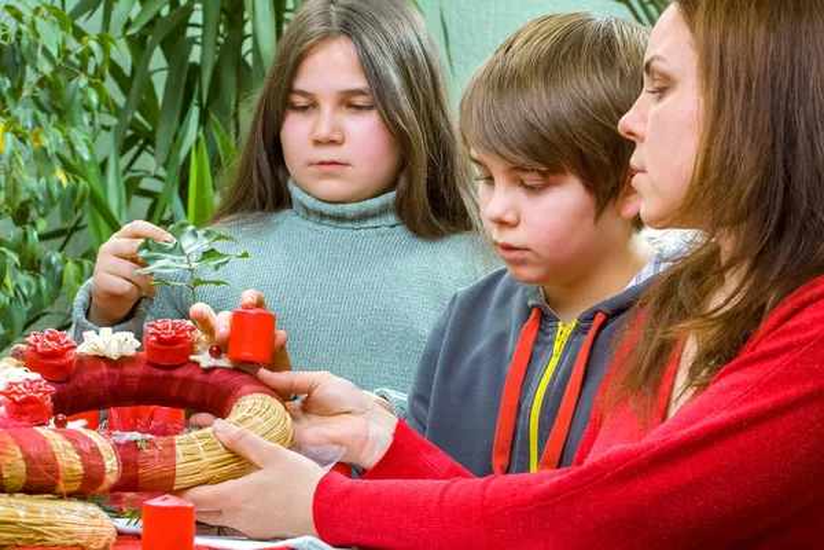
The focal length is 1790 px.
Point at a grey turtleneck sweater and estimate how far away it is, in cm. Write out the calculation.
Position in the image: (331, 286)
Opposite edges: (80, 290), (496, 266)
Apparent size = sqrt((496 - 80)^2 + (290 - 266)^2) = 417 px
Real size ≈ 53.0 cm
Depth = focal length * real size / apparent size = 1790 * 53.0 / 417 = 227.5 cm
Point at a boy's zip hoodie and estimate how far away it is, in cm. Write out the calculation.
Position in the image: (493, 376)
Opposite edges: (427, 439), (661, 260)
Apparent size = sqrt((661 - 427)^2 + (439 - 260)^2) = 295 px
Real size ≈ 31.3 cm
Depth = focal length * real size / apparent size = 1790 * 31.3 / 295 = 189.9 cm
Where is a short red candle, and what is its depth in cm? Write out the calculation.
Position in the image: (252, 336)
Opposite edges: (249, 362), (254, 310)
Apparent size = sqrt((254 - 249)^2 + (362 - 310)^2) = 52 px
Real size ≈ 4.8 cm
Depth = focal length * real size / apparent size = 1790 * 4.8 / 52 = 165.2 cm
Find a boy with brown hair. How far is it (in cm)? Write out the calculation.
Position in the image: (545, 249)
Opposite edges: (500, 472), (587, 14)
Apparent size = sqrt((587 - 500)^2 + (472 - 14)^2) = 466 px
Real size ≈ 48.1 cm
Depth = focal length * real size / apparent size = 1790 * 48.1 / 466 = 184.8 cm
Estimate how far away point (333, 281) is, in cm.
228.9
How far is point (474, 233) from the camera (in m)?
2.34
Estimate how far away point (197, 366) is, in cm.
165.0
